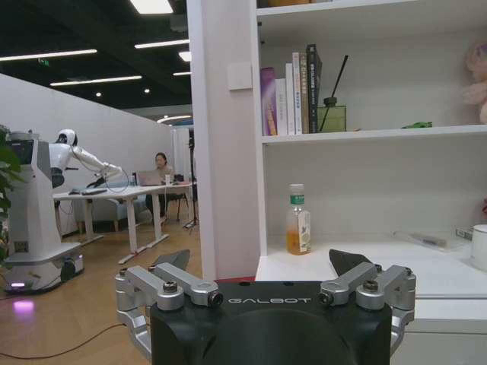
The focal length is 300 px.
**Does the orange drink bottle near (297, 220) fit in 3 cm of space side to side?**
no

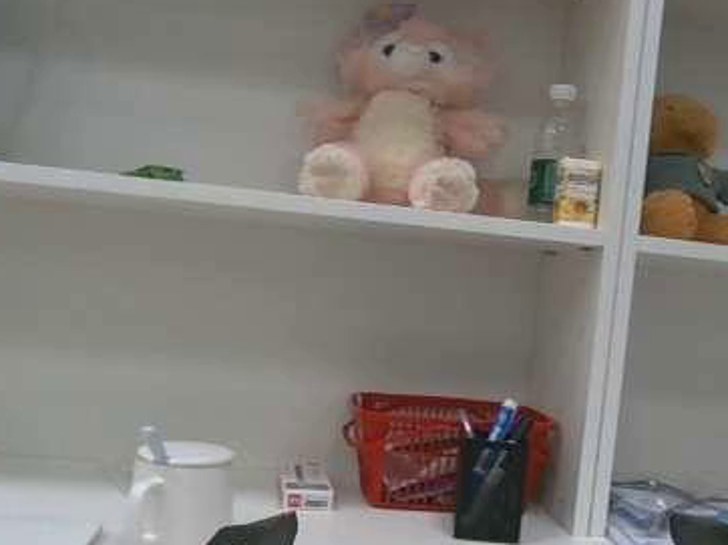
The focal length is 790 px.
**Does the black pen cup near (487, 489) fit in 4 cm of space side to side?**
no

